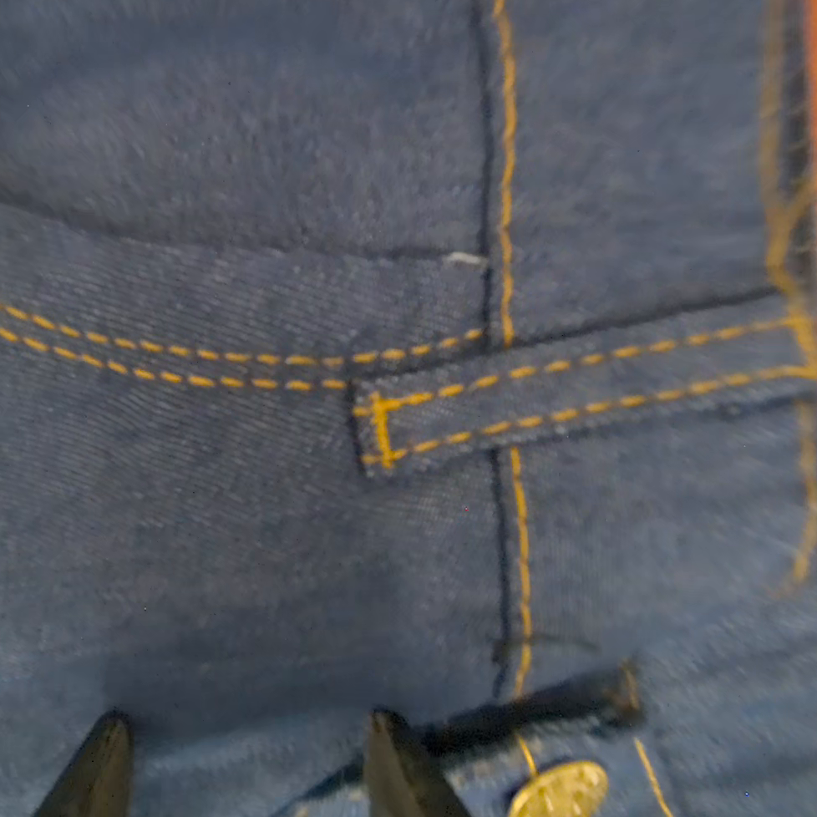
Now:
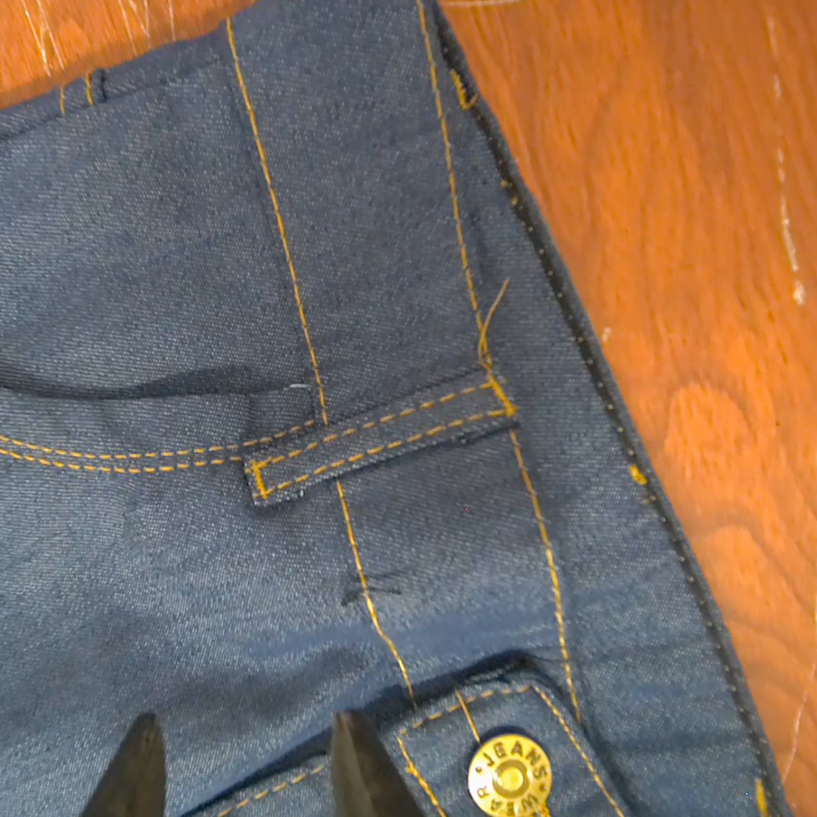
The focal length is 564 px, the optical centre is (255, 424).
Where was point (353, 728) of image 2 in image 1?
on the gripper
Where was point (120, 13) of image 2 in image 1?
out of view
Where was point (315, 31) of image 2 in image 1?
out of view
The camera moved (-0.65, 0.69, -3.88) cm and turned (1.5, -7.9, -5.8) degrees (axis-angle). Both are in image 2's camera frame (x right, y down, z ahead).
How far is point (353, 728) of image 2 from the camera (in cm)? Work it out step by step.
Match in image 1: it moves with the camera, so can't triangulate
Estimated depth ≈ 9.3 cm
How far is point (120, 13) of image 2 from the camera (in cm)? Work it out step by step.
Match in image 1: out of view, so can't triangulate
Estimated depth ≈ 13.4 cm
